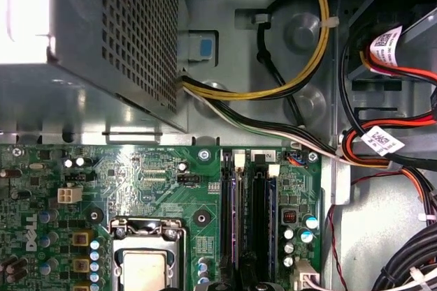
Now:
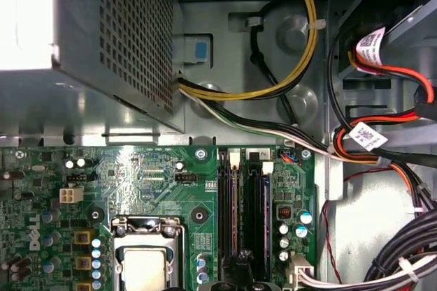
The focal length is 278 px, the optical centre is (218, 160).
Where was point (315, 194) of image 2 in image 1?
[321, 198]
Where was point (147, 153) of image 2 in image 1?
[149, 152]
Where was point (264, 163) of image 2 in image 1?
[270, 166]
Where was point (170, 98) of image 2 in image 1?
[174, 96]
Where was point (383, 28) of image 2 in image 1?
[400, 27]
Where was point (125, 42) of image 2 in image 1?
[129, 36]
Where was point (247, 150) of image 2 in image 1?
[252, 151]
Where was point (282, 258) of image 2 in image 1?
[286, 264]
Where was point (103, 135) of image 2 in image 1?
[103, 133]
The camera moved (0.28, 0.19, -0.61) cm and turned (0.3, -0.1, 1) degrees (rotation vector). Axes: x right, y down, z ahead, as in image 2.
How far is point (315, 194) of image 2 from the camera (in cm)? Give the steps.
Same point in image 1: (321, 198)
Lens distortion: small
Corrected for the turn = (321, 198) rotated by (-0.3, 0.1, -1) degrees = (322, 198)
Parallax in x = 322 - 315 = 7 px, too small to triangulate
Depth by eye: about 19.7 cm
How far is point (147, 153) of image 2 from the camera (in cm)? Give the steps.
Same point in image 1: (149, 152)
Lens distortion: small
Corrected for the turn = (149, 152) rotated by (-0.3, 0.1, -1) degrees = (149, 155)
Parallax in x = 149 - 147 = 2 px, too small to triangulate
Depth by eye: about 19.8 cm
